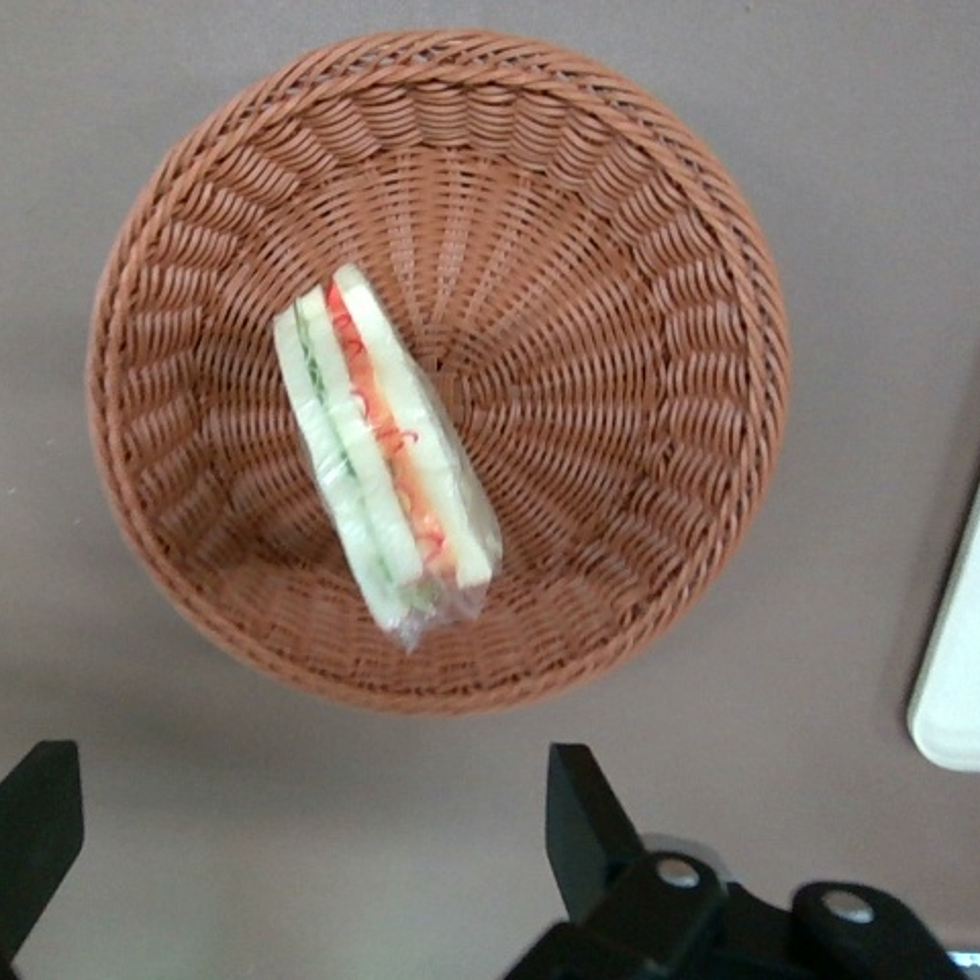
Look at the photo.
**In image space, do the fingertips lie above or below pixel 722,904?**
In the picture, the fingertips are above pixel 722,904.

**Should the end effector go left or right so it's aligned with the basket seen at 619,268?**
Hmm, right.

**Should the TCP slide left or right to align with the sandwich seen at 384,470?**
Looks like right.

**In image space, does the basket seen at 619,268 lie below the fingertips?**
No.

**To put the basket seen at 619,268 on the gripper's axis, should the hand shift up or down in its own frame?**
It's up in the gripper's frame.

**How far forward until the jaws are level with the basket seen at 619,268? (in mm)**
Close to 208 mm.

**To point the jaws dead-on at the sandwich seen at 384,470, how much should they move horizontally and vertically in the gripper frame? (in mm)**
Move 15 mm right and 41 mm up.

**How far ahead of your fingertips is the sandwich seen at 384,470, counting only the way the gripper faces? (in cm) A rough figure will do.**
Still 14 cm.

